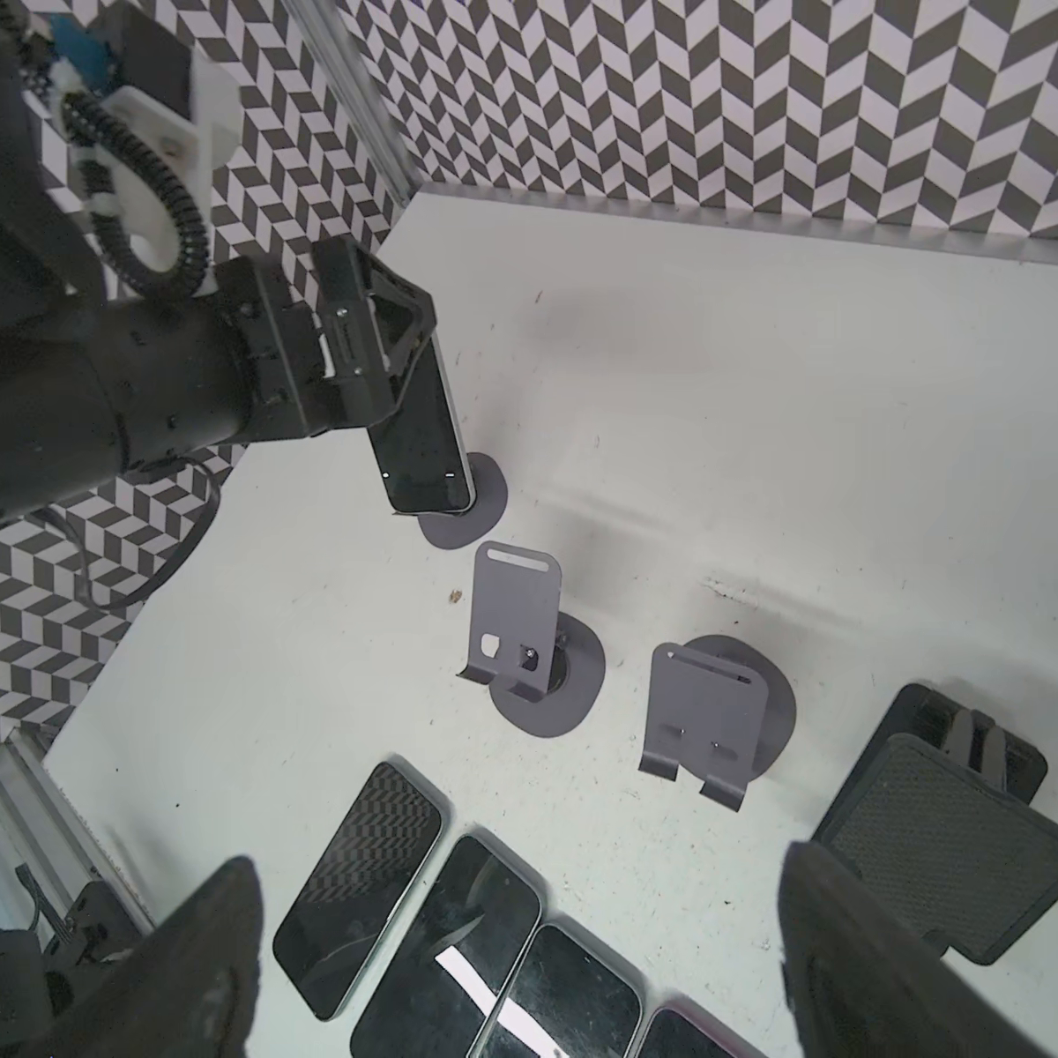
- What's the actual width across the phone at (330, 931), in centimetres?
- About 6.6 centimetres.
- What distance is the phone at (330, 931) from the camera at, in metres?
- About 0.403 metres.
